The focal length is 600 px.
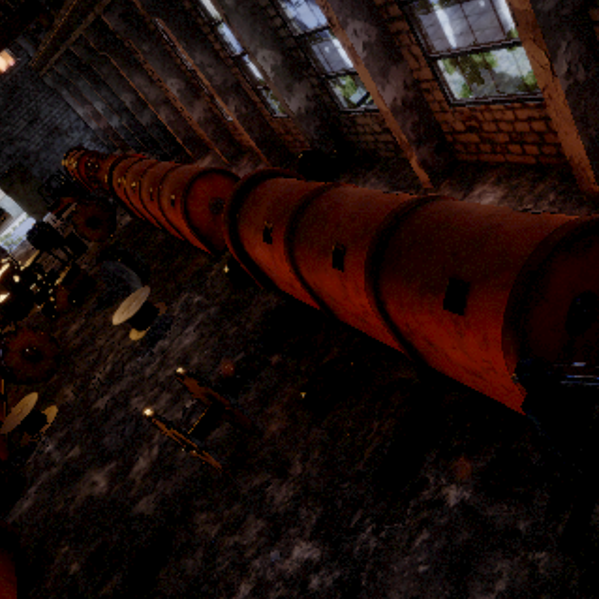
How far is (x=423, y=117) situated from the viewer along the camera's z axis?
13.2 metres

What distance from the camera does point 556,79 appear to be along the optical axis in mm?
8802

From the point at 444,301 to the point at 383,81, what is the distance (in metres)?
6.64

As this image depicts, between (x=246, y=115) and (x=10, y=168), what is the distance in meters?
32.8

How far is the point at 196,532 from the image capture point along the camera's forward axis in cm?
1017

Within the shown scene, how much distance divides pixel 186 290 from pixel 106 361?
3406mm

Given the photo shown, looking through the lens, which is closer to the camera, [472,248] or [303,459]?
[472,248]

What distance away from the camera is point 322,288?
1116cm

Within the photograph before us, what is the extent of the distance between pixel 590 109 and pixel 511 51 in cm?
935

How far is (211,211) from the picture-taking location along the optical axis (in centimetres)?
1876

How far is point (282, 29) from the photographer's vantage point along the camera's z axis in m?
15.9

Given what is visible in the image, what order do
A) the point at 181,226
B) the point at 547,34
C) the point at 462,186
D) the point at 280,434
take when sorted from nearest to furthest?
the point at 547,34 → the point at 280,434 → the point at 462,186 → the point at 181,226

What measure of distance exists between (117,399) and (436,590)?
1193 centimetres

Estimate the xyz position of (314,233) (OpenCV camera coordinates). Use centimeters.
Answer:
(29, -105, 1083)

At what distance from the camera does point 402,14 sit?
11.9m

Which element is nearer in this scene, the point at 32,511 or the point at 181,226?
the point at 32,511

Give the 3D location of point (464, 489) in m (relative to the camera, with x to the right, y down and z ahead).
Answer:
(2.17, 2.48, 7.44)

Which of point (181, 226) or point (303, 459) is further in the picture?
point (181, 226)

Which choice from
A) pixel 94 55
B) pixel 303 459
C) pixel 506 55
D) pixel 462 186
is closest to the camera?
pixel 303 459

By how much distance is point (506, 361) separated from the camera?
21.9ft

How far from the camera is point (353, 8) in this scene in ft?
39.8

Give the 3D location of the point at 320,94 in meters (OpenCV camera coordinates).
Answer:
(0.60, -5.11, 16.82)

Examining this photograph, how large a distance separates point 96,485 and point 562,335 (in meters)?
11.3
